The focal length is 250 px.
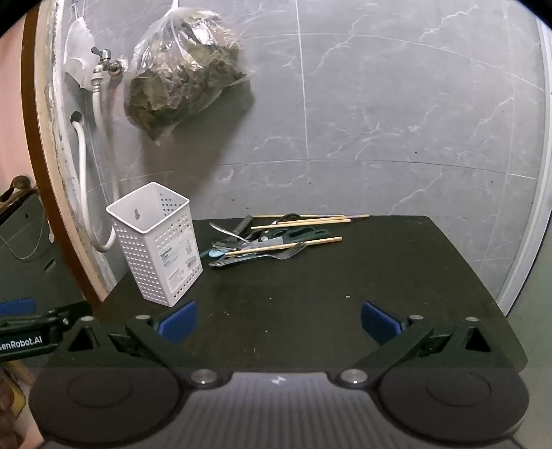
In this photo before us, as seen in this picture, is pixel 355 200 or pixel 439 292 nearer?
pixel 439 292

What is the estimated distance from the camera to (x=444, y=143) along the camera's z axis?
49.9 centimetres

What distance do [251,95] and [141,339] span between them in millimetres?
559

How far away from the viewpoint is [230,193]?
0.627 m

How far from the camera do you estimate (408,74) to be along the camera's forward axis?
1.427 feet

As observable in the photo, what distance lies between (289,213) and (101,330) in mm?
586

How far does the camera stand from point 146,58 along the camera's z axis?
0.328 meters

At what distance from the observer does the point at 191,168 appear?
0.603 m

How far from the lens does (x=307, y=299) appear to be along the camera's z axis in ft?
1.264

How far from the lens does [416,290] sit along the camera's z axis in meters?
0.372

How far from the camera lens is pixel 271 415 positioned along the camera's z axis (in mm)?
41

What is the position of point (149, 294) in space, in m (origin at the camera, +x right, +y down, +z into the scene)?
(-0.215, 0.093, 0.381)

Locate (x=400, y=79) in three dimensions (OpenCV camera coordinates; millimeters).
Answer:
(272, -354, 445)

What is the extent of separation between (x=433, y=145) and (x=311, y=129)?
30.2 cm

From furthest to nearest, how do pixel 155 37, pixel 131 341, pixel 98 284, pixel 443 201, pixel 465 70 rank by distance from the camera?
pixel 98 284
pixel 443 201
pixel 465 70
pixel 155 37
pixel 131 341

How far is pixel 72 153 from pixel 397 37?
87.0 centimetres

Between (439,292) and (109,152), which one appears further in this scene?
(109,152)

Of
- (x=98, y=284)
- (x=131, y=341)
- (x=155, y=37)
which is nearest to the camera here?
(x=131, y=341)

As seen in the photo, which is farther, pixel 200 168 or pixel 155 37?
pixel 200 168

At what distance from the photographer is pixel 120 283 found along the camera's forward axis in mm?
436

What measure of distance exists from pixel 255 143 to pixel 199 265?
302mm

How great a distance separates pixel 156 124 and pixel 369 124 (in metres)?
0.451

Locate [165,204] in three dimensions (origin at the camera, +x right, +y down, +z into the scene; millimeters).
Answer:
(-198, -59, 416)
